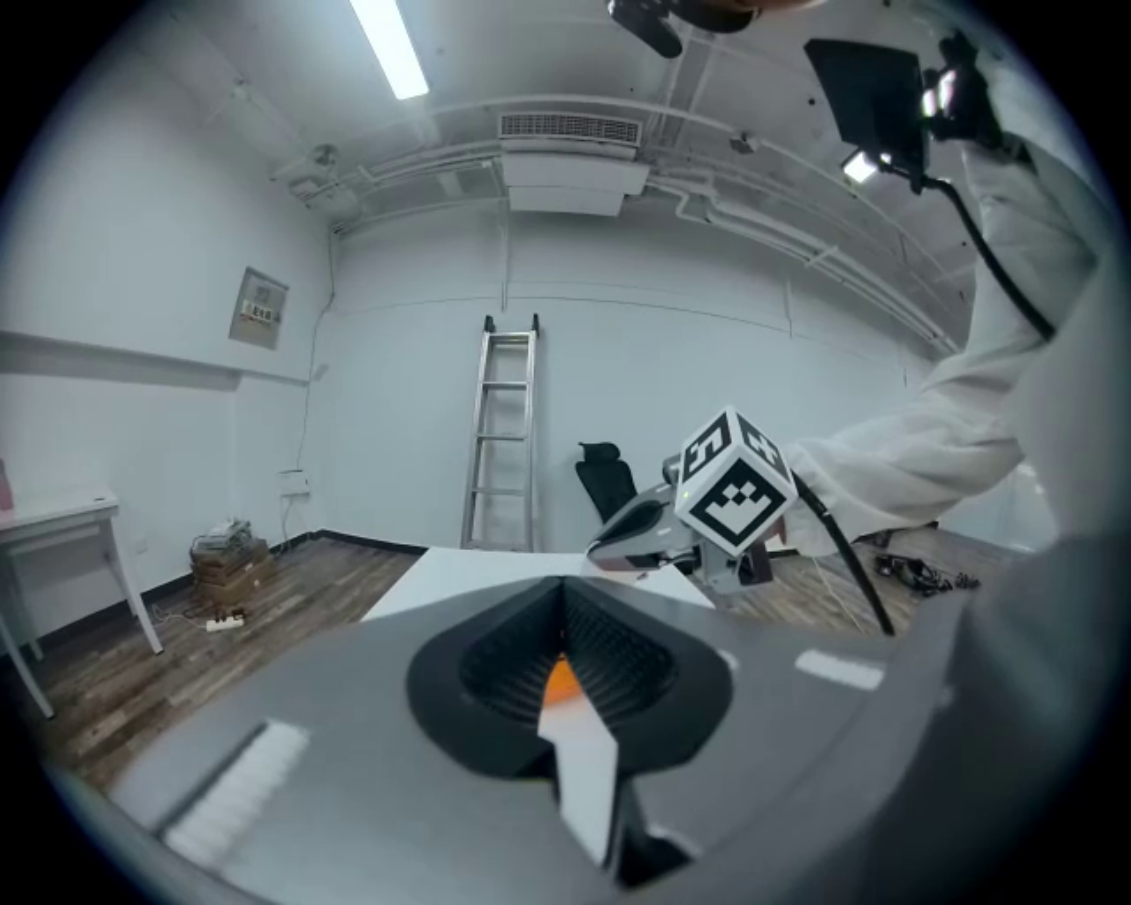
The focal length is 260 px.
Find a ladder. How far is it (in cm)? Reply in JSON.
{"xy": [499, 435], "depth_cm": 164.4}
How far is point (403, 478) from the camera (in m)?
1.81
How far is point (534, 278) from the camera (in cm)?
172.6
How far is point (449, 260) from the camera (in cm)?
169.3
